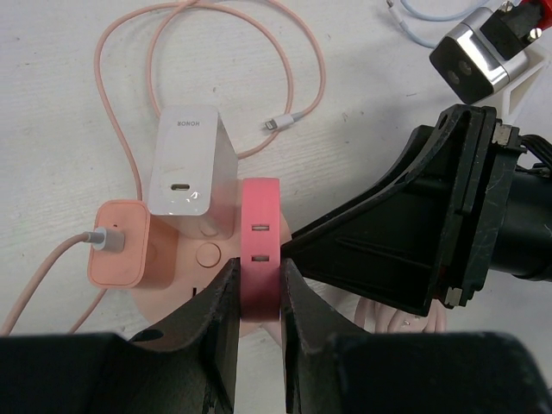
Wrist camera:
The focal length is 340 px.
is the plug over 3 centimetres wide No.
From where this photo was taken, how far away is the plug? Around 13.8 centimetres.
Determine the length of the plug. Around 6.0 centimetres.
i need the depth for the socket Around 18.4 centimetres.
